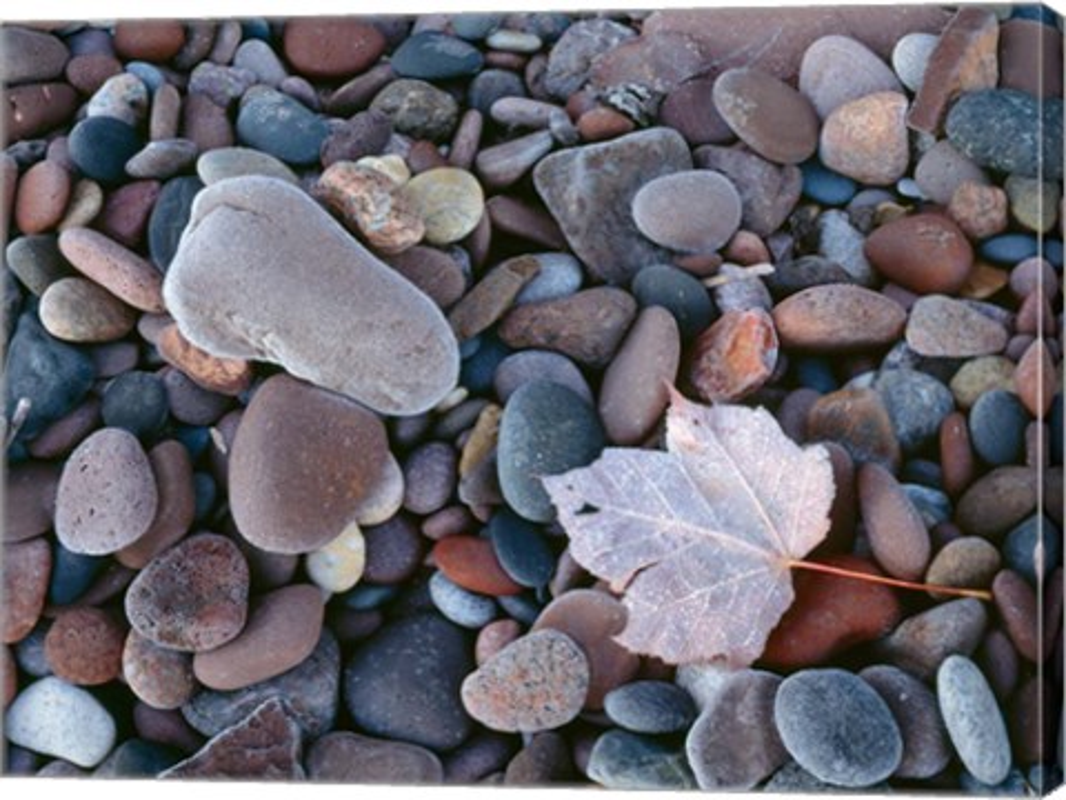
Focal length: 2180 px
- Next, the distance between the pebble at column 298, row 294 and the black stone at column 411, row 683. In cm, please. Just the number.
= 13.1
- Next, the distance between the dark gray stone at column 838, row 727 and the leaf stem at column 891, row 581. In cm, please. Just the number.
= 5.0
- Next, the distance between the maple leaf at column 700, row 530 and the reddish brown stone at column 831, row 616. In cm, please. Just the number.
= 5.0
